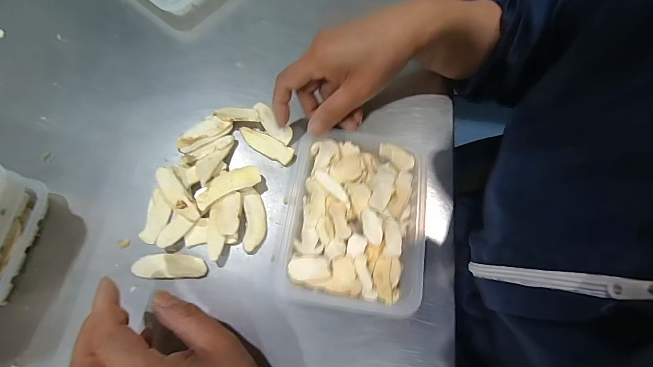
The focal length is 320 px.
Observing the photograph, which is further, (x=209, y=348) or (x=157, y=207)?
(x=157, y=207)

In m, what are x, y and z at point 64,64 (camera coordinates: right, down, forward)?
(-0.303, -0.138, 0.368)

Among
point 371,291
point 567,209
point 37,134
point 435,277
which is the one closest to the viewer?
point 567,209

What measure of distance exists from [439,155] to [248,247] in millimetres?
219

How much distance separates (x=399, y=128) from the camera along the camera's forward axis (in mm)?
353

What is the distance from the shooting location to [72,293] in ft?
0.951

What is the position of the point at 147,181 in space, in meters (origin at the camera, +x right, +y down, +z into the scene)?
(-0.183, -0.002, 0.325)

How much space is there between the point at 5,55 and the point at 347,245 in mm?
450

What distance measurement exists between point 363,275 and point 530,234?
0.131m

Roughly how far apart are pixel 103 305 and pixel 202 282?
8.5 centimetres

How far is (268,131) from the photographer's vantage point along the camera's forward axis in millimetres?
339

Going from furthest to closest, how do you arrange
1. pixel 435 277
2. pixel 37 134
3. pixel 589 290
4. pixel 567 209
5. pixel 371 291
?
pixel 37 134, pixel 435 277, pixel 371 291, pixel 567 209, pixel 589 290

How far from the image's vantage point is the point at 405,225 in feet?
0.967

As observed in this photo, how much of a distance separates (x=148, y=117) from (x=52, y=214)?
0.431 ft

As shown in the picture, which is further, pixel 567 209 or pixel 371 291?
pixel 371 291

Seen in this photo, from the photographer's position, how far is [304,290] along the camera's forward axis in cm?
27.6

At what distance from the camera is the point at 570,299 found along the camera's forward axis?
19.5cm

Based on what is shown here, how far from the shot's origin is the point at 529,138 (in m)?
0.261

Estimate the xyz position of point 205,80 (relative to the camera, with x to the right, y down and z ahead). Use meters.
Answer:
(-0.141, -0.119, 0.369)

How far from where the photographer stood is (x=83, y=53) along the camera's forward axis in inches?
14.71

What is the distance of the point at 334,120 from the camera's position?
11.96 inches

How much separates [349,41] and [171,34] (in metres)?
0.243
